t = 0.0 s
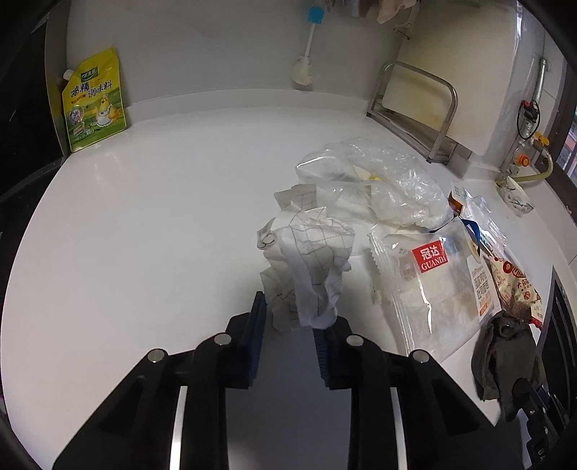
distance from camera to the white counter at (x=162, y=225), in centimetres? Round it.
16

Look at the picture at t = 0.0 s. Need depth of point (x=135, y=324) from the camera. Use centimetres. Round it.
11

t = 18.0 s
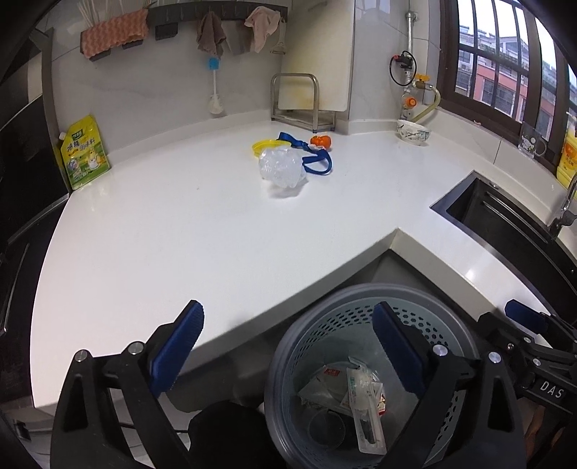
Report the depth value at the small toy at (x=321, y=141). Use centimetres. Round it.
40

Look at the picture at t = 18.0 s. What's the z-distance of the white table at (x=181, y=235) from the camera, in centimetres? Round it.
23

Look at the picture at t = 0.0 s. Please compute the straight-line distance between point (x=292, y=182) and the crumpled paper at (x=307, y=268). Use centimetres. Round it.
15

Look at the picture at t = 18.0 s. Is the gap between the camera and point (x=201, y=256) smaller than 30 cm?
Yes.

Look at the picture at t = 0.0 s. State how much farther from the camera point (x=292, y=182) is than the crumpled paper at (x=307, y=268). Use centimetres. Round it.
13

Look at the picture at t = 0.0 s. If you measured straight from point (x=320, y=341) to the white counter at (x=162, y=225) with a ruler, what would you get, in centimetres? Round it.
15

